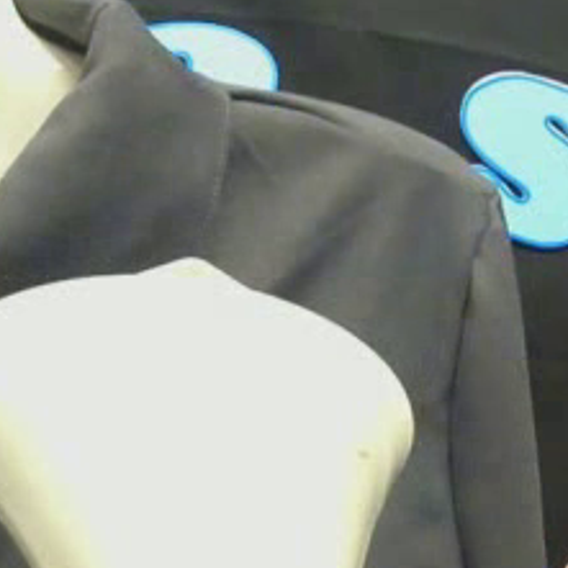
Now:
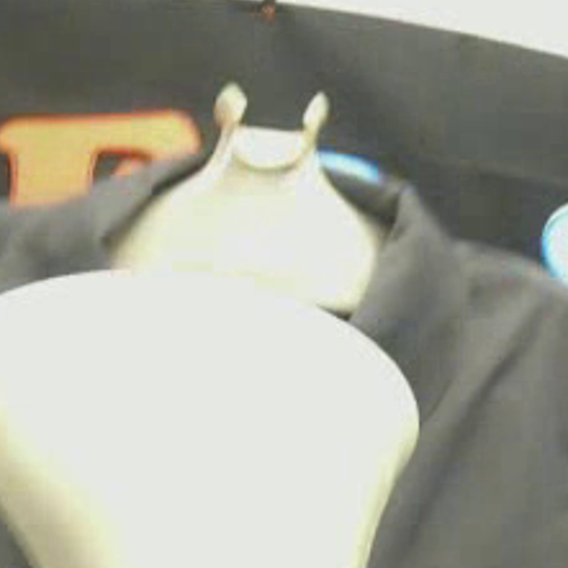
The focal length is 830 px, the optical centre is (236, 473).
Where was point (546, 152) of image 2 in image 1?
[464, 16]
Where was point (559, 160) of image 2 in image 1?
[480, 25]
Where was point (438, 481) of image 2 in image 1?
hidden
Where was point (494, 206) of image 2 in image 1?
[397, 75]
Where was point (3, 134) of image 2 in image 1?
out of view
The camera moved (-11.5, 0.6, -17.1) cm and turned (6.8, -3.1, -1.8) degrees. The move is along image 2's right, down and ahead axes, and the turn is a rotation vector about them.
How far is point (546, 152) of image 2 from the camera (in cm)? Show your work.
Same point in image 1: (464, 16)
Lens distortion: too large to triangulate
Estimated depth ≈ 106.3 cm
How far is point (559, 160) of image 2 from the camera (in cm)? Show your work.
Same point in image 1: (480, 25)
Lens distortion: too large to triangulate
Estimated depth ≈ 106.3 cm
